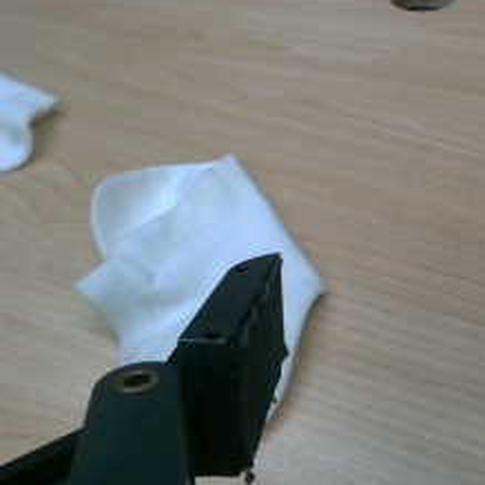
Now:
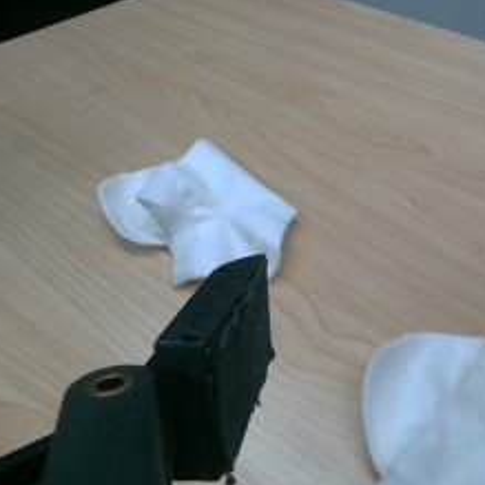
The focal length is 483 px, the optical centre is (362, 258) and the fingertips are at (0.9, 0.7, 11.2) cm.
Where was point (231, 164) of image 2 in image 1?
out of view
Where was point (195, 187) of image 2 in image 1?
out of view
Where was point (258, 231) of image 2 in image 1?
[6, 117]
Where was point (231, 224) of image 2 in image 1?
out of view
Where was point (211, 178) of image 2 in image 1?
out of view
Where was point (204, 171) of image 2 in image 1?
out of view
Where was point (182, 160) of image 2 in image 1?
out of view
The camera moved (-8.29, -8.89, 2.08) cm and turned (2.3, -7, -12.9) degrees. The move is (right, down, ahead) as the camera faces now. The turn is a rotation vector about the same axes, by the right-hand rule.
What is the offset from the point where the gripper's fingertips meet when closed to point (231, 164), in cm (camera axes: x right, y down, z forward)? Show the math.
In image 1: out of view, so can't triangulate
Estimated depth ≈ 29.3 cm
Right of the camera = (x - centre x) * depth / focal length = (231 - 362) * 29.3 / 483 = -7.9 cm
Down from the camera = (y - centre y) * depth / focal length = (164 - 258) * 29.3 / 483 = -5.7 cm
From the fingertips = (right, down, depth) - fingertips = (-7.9, -5.7, 29.3) - (0.9, 0.7, 11.2) = (-8.8, -6.4, 18.1) cm
Between the fingers? no
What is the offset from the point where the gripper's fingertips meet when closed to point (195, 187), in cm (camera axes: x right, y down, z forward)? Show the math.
In image 1: out of view, so can't triangulate
Estimated depth ≈ 27.3 cm
Right of the camera = (x - centre x) * depth / focal length = (195 - 362) * 27.3 / 483 = -9.4 cm
Down from the camera = (y - centre y) * depth / focal length = (187 - 258) * 27.3 / 483 = -4.0 cm
From the fingertips = (right, down, depth) - fingertips = (-9.4, -4.0, 27.3) - (0.9, 0.7, 11.2) = (-10.3, -4.7, 16.1) cm
Between the fingers? no
